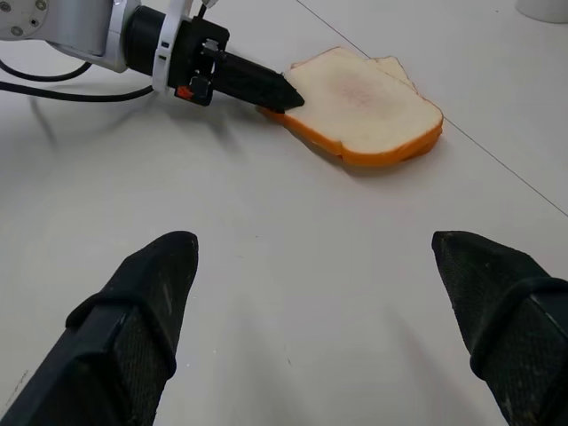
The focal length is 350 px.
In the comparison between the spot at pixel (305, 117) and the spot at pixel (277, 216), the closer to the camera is the spot at pixel (277, 216).
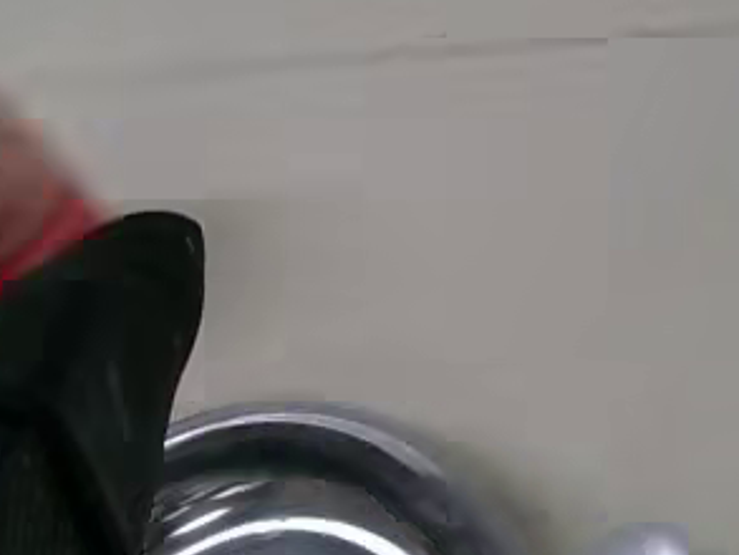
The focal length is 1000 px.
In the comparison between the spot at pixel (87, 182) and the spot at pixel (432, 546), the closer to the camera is the spot at pixel (432, 546).
